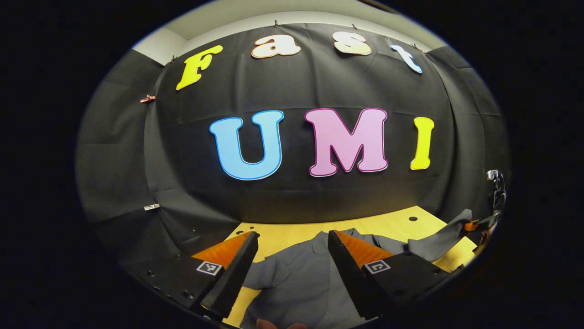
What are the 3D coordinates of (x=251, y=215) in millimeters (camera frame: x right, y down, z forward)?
(-221, 296, 740)

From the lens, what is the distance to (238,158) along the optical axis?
60.2 cm

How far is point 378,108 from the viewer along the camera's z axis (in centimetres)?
50.2

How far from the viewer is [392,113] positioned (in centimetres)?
50.0

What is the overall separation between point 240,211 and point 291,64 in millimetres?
867

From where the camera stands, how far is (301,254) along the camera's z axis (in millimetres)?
480

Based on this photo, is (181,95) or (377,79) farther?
(181,95)

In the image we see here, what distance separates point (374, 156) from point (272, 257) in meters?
0.636

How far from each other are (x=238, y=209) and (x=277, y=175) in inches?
12.93

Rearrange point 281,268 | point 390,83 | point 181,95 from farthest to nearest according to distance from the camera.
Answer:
point 181,95 > point 390,83 > point 281,268

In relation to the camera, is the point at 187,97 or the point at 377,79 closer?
the point at 377,79

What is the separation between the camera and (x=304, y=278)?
1.123 feet

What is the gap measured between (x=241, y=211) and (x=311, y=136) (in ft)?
1.858

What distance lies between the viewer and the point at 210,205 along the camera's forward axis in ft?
2.311

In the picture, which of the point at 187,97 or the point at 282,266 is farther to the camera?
the point at 187,97

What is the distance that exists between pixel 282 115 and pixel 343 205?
0.551m

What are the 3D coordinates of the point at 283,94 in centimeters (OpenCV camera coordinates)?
(-3.4, -34.1, 52.5)

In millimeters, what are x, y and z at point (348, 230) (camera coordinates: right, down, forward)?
(267, 327, 589)

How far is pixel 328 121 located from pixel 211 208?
78.0 cm

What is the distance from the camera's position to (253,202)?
699 millimetres

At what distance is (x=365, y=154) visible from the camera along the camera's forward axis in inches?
22.16

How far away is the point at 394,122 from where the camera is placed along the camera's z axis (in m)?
0.509

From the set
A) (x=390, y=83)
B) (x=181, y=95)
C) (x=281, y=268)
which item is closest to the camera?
(x=281, y=268)
